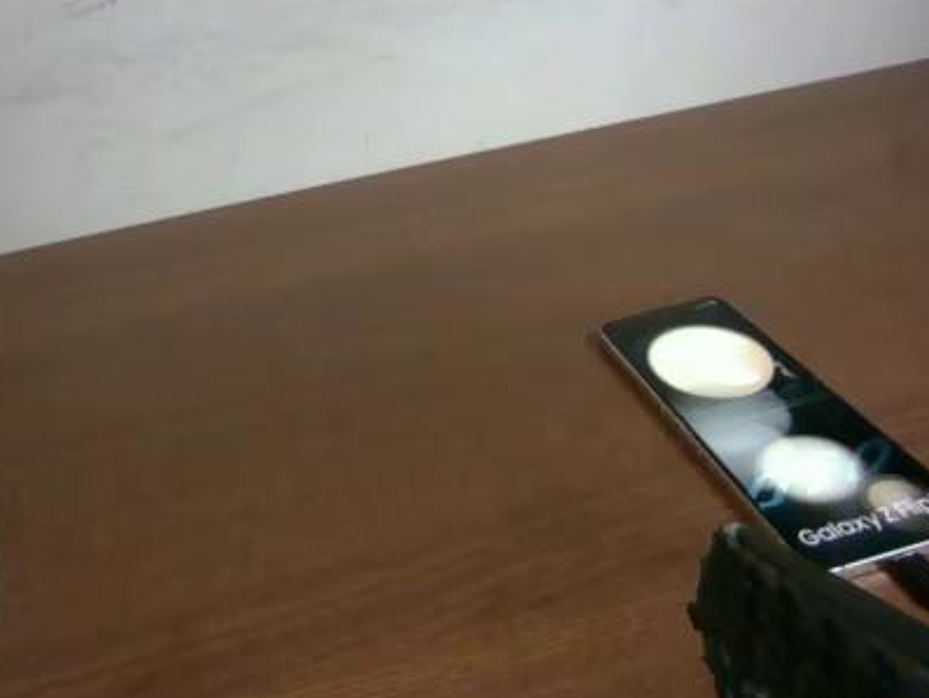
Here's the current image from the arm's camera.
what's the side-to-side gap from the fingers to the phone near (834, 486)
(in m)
right: 0.185
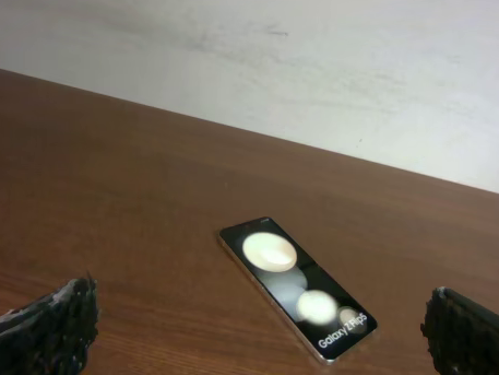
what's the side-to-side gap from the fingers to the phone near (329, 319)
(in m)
right: 0.053
